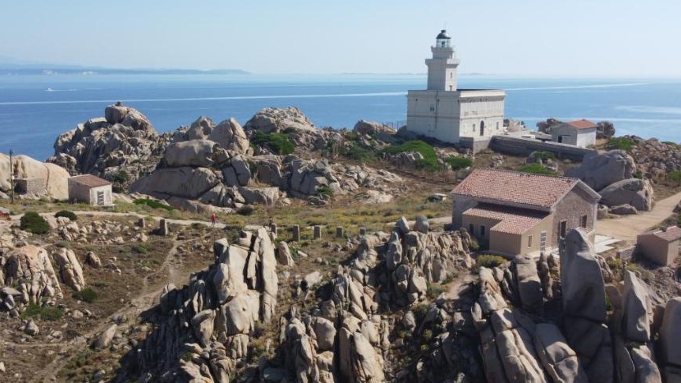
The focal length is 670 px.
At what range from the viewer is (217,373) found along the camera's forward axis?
26505 mm

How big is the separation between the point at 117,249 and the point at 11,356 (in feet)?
34.0

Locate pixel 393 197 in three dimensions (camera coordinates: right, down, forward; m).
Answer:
(4.53, 0.56, 59.07)

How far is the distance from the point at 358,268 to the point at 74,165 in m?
47.8

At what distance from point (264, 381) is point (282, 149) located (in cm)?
4171

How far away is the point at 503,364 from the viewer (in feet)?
79.0

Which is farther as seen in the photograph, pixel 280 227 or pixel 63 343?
pixel 280 227

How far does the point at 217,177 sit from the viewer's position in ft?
182

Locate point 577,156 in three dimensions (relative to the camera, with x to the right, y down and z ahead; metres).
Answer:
(23.98, -3.51, 70.80)

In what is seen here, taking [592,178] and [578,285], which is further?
[592,178]

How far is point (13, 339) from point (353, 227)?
20.0 m

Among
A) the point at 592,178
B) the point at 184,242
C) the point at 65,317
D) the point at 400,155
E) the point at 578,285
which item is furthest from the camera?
the point at 400,155

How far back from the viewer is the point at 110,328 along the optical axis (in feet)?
100

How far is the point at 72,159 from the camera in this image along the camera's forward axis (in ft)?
226

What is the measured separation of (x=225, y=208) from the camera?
175 feet

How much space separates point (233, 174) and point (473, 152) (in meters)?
30.0

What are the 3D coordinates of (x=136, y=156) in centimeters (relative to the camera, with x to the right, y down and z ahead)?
(-2096, -357, 6777)

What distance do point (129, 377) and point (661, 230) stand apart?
28.4 metres

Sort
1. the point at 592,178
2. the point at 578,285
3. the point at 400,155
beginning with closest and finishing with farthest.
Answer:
1. the point at 578,285
2. the point at 592,178
3. the point at 400,155

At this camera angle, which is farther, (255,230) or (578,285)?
(255,230)

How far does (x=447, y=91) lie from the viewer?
7810 centimetres

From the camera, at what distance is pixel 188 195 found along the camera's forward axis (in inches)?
2157

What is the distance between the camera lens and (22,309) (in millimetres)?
31388
